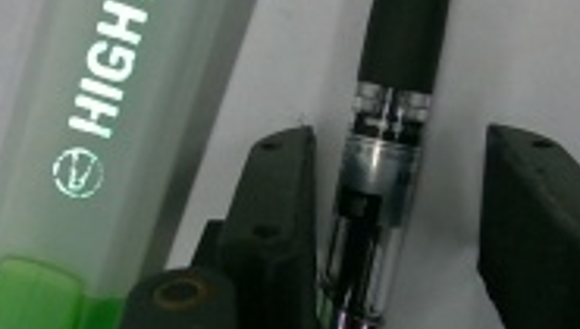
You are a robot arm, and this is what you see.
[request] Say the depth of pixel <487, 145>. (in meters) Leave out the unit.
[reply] 0.107
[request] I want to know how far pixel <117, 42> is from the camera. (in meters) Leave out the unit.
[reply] 0.098
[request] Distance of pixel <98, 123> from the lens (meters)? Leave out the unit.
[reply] 0.101
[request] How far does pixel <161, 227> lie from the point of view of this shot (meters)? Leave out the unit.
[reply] 0.115
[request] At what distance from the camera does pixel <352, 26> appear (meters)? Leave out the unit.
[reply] 0.109
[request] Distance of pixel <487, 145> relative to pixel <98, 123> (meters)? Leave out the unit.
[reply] 0.059
